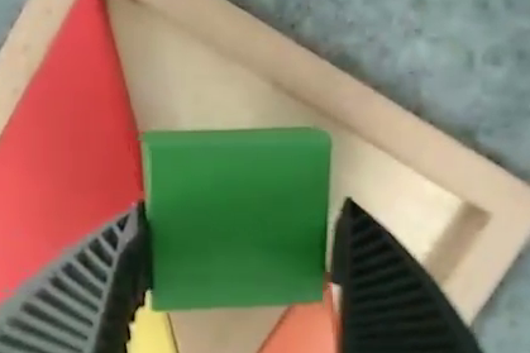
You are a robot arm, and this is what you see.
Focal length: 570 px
[request] Cutting a strip off one side of this photo to lose the red triangle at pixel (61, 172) but keep the green square, which side should I cut, right or left?
[reply] left
[request] If I tell someone standing where the camera is to look left of the red triangle to find the green square, is that correct advice?
[reply] no
